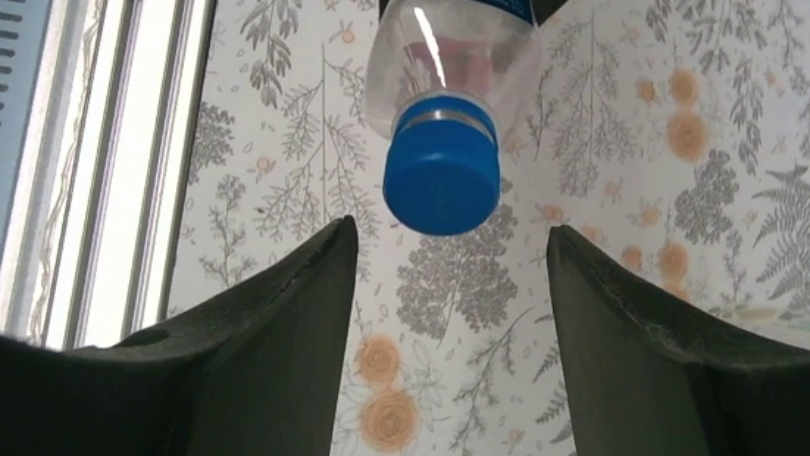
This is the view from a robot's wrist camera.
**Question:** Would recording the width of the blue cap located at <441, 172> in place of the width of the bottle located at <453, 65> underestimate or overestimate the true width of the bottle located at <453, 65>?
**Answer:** Underestimate.

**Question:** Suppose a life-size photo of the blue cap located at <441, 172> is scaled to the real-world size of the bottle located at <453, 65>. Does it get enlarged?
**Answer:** Yes.

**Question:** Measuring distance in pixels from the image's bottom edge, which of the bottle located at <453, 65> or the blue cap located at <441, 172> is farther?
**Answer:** The bottle.

